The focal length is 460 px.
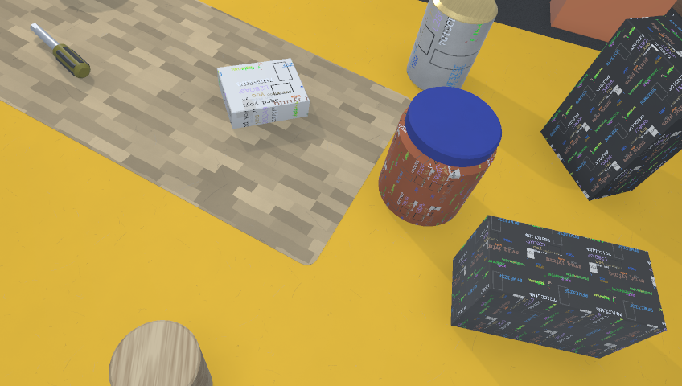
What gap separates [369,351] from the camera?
376 mm

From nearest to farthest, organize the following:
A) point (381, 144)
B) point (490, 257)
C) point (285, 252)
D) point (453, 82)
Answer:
point (490, 257)
point (285, 252)
point (381, 144)
point (453, 82)

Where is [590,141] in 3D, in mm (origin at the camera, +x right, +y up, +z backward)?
(264, 54, -484)

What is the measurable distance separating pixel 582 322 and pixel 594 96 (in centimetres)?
24.4

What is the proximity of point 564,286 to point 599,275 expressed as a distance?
34mm

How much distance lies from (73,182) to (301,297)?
238 millimetres

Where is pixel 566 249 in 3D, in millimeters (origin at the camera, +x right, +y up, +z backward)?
(178, -45, -360)

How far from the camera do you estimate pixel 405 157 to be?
0.39 metres

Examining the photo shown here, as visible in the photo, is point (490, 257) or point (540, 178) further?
point (540, 178)

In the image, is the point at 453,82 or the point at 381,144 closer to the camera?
the point at 381,144

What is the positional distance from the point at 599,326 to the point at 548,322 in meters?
0.04

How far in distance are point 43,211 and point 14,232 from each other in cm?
2.7

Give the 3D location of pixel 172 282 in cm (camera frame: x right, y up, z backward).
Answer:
(-14.2, -7.5, -38.4)

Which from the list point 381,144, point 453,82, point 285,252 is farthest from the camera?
point 453,82

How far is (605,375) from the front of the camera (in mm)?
394

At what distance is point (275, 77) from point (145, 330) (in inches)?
12.21

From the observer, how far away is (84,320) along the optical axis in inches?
14.07

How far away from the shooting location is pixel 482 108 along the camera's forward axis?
0.40 metres

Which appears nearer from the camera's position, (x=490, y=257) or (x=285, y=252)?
(x=490, y=257)

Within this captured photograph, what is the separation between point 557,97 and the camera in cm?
59.2

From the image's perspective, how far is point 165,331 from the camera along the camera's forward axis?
27.8 centimetres

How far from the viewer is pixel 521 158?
1.716ft

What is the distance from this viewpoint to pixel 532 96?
58.7 centimetres
